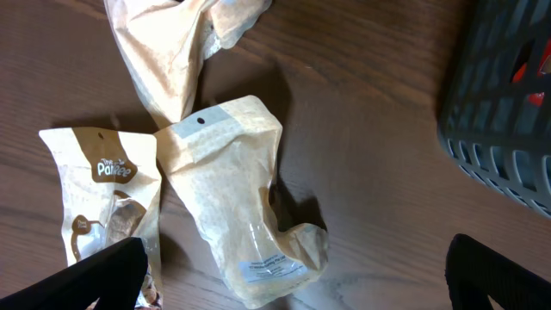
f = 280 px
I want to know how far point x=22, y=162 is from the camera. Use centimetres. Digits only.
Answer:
32.7
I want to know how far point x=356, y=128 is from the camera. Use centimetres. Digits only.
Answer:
29.9
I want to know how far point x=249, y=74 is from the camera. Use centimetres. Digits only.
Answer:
29.9
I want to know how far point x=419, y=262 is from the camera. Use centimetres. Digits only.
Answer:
31.4
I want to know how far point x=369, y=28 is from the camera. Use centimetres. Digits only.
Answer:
28.6
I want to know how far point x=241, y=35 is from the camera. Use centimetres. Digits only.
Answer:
28.3
